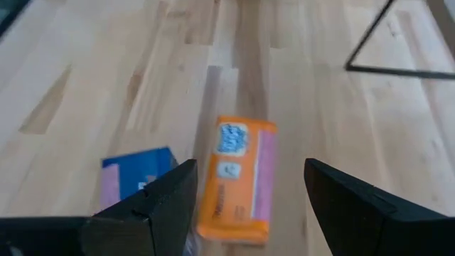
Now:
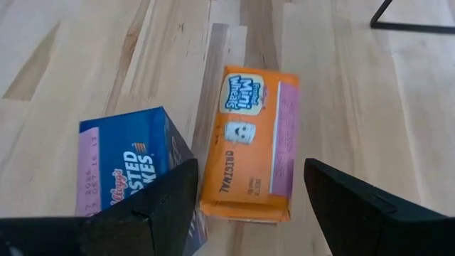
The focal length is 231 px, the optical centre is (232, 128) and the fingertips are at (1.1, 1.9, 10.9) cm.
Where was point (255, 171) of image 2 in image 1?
[240, 201]
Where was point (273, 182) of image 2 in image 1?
[254, 209]
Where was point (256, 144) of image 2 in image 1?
[241, 180]
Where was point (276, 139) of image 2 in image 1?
[257, 176]
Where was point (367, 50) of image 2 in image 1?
[343, 91]
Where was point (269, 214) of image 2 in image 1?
[251, 234]
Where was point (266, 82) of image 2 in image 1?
[250, 130]
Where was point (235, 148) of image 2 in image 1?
[225, 183]
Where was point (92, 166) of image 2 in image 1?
[113, 195]
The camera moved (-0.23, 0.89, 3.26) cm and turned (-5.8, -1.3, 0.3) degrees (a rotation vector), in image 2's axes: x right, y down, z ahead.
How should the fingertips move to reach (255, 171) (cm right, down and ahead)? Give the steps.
In image 1: (240, 201)
Lens distortion: small
With the camera's turn undone = (240, 201) rotated by (5.8, 1.3, -0.3) degrees = (245, 176)
Shift in x = 245 - 255 = -10 px
Pixels from centre = 245 - 232 = 13 px
Depth = (focal length * move right - pixels from centre * move ahead) / shift = (231 * (-0.23) - 13 * 3.26) / (-10) = (-53.13 - 42.38) / (-10) = -95.51 / (-10) = 9.6 cm
Right of the camera = (x - centre x) * depth / focal length = (255 - 232) * 9.6 / 231 = 1.0 cm
Down from the camera = (y - centre y) * depth / focal length = (171 - 128) * 9.6 / 231 = 1.8 cm
Offset = (right, down, depth) - fingertips = (1.0, 1.8, 9.6) - (1.1, 1.9, 10.9) = (-0.1, -0.1, -1.3) cm
If I closed now, would that point be between the fingertips? yes
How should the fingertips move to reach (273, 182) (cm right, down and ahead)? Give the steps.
In image 1: (254, 209)
Lens distortion: small
With the camera's turn undone = (254, 209) rotated by (5.8, 1.3, -0.3) degrees = (259, 184)
Shift in x = 259 - 273 = -14 px
Pixels from centre = 259 - 232 = 27 px
Depth = (focal length * move right - pixels from centre * move ahead) / shift = (231 * (-0.23) - 27 * 3.26) / (-14) = (-53.13 - 88.02) / (-14) = -141.15 / (-14) = 10.1 cm
Right of the camera = (x - centre x) * depth / focal length = (273 - 232) * 10.1 / 231 = 1.8 cm
Down from the camera = (y - centre y) * depth / focal length = (182 - 128) * 10.1 / 231 = 2.4 cm
Offset = (right, down, depth) - fingertips = (1.8, 2.4, 10.1) - (1.1, 1.9, 10.9) = (0.7, 0.5, -0.8) cm
If I closed now, would that point be between the fingertips? yes
